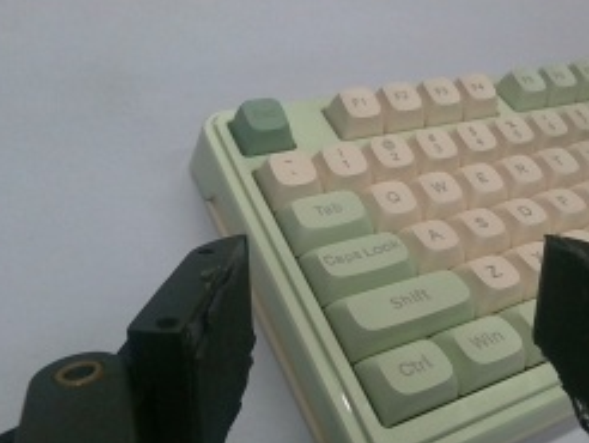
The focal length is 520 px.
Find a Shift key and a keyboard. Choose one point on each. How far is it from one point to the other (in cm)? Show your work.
Shift key: pixel (410, 307), depth: about 14.2 cm
Keyboard: pixel (396, 187), depth: about 17.3 cm
Gap across the image: about 3.7 cm
Depth gap = 17.3 - 14.2 = 3.1 cm
Distance = sqrt(gap across the image^2 + depth gap^2) = sqrt(3.7^2 + 3.1^2) = 4.8 cm
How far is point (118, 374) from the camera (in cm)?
6.9
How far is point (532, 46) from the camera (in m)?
0.349
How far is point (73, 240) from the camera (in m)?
0.180
